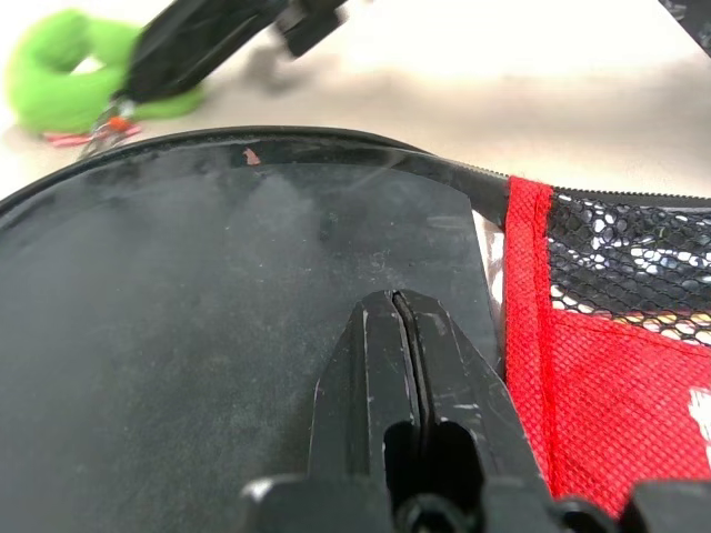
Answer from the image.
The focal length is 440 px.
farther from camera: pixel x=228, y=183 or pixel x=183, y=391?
pixel x=228, y=183
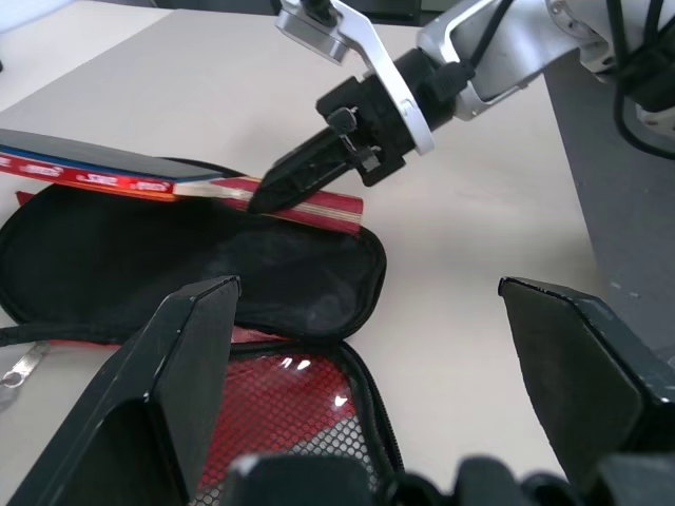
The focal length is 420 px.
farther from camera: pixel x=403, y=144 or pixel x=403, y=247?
pixel x=403, y=247
